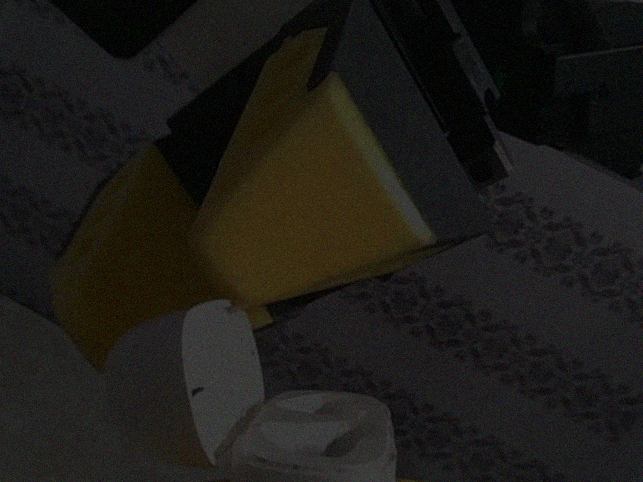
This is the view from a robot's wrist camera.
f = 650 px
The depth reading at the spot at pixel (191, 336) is 0.093 m.
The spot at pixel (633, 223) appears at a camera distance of 0.704 m.
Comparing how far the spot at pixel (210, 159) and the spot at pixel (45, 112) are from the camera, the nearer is the spot at pixel (210, 159).
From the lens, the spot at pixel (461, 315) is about 0.748 m away.
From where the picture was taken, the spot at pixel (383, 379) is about 0.774 m away.
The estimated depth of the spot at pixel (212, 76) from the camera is 0.185 m.
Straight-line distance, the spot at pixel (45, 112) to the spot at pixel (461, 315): 0.556 m.
